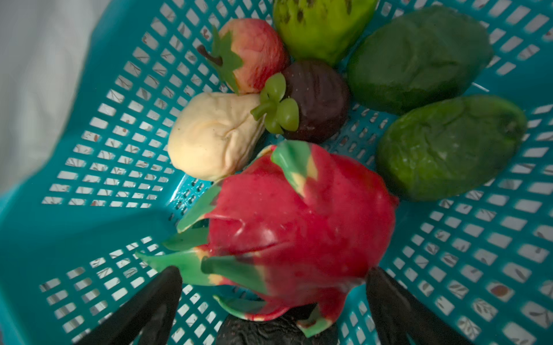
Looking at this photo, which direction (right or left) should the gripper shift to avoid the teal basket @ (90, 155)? right
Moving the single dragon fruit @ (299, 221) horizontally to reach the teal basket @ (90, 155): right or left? left
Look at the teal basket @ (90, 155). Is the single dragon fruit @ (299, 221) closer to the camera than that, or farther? closer
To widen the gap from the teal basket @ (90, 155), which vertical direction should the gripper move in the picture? down
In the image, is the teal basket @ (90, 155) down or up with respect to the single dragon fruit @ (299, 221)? up
